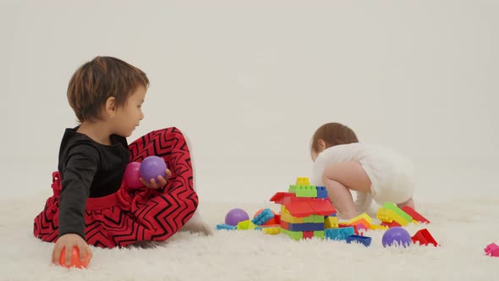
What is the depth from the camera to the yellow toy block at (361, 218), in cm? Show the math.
Edge pixels: (350, 220), (372, 221)
Physical span across the view ≈ 10.7 cm
Span in the image = sqrt((372 - 350)^2 + (221 - 220)^2) = 22 px
Focal length ≈ 500 px
Depth = focal length * physical span / span in the image = 500 * 10.7 / 22 = 243.2 cm
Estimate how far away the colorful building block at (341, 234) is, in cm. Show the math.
Edge pixels: (324, 235), (354, 232)
Physical span across the view ≈ 12.1 cm
Span in the image = sqrt((354 - 324)^2 + (235 - 232)^2) = 30 px
Depth = focal length * physical span / span in the image = 500 * 12.1 / 30 = 201.7 cm
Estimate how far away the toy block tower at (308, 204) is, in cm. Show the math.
Edge pixels: (296, 178), (324, 236)
Physical span across the view ≈ 26.7 cm
Span in the image = sqrt((324 - 296)^2 + (236 - 178)^2) = 64 px
Depth = focal length * physical span / span in the image = 500 * 26.7 / 64 = 208.6 cm
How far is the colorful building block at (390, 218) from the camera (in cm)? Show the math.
Edge pixels: (376, 216), (409, 222)
Physical span across the view ≈ 16.2 cm
Span in the image = sqrt((409 - 376)^2 + (222 - 216)^2) = 34 px
Depth = focal length * physical span / span in the image = 500 * 16.2 / 34 = 238.2 cm
